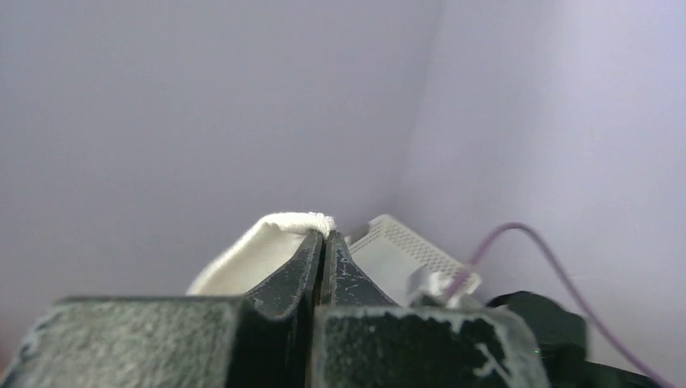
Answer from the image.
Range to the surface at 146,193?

20.8 inches.

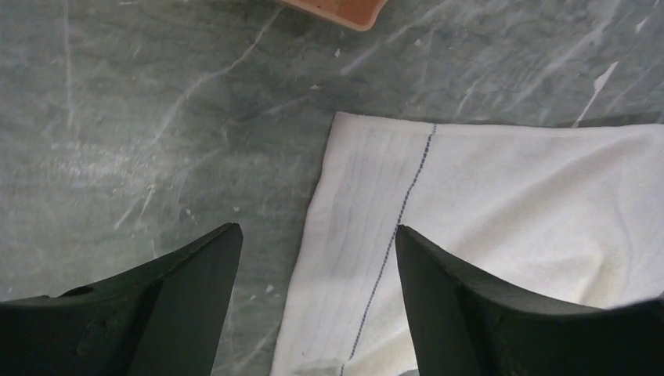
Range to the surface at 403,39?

7.1 inches.

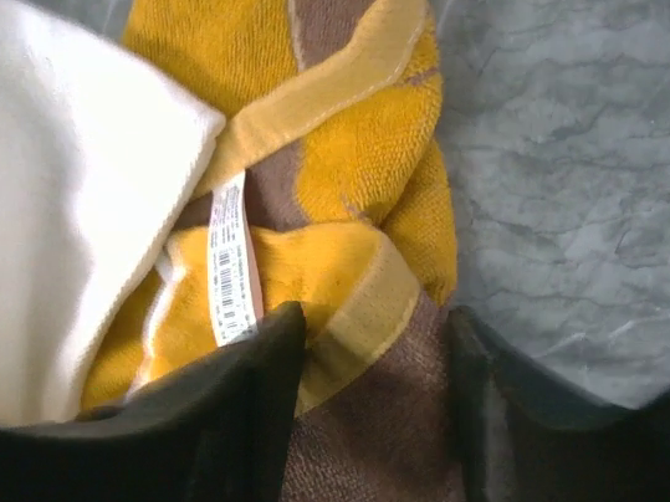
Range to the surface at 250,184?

6.7 inches.

